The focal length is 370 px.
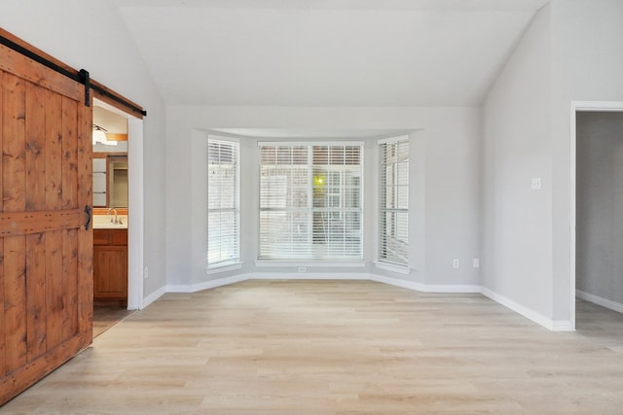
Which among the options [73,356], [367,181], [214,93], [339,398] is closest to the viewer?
[339,398]

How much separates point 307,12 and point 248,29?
65 centimetres

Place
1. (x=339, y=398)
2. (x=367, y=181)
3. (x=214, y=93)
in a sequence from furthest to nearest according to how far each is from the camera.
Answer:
(x=367, y=181) → (x=214, y=93) → (x=339, y=398)

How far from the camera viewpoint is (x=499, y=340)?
3268 millimetres

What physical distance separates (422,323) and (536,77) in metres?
2.73

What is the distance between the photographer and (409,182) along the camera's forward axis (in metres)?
5.20

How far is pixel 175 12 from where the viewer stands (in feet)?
12.3

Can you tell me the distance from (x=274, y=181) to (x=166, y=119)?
1.78m

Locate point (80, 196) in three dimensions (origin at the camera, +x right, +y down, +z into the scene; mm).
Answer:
(-1821, -84, 2930)

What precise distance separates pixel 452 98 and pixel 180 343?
4.25m

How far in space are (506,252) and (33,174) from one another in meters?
4.58

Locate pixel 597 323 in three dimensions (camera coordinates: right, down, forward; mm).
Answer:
(2866, 1162, 3730)

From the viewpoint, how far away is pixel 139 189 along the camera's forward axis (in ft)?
13.7

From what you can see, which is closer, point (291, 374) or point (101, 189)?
point (291, 374)

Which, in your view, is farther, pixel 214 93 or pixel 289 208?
pixel 289 208

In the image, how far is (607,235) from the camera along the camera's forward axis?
4.32 meters

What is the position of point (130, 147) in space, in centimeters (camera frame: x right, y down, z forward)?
(-203, -68, 417)

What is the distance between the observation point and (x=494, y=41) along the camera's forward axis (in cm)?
405

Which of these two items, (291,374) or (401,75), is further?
(401,75)

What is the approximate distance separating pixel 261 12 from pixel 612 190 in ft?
14.3

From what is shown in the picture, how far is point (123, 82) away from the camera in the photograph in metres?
3.82

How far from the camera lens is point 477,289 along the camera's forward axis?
4965 millimetres

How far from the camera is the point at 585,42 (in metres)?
3.50
